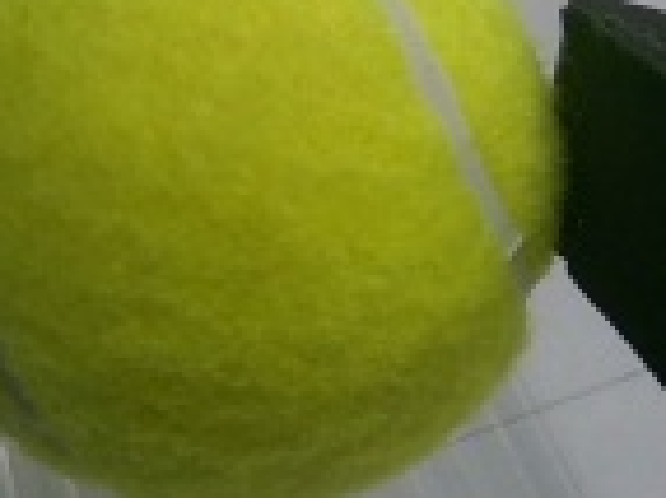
Along the camera's viewing axis, the surface at (649, 86) is 9.6 centimeters out.
Along the camera's viewing axis, the surface at (617, 72) is 10.0 centimeters out.
The range from the camera to the surface at (607, 397) is 21.8 centimeters.
The distance from the camera to the surface at (649, 151) comes out to 9.7 centimeters.
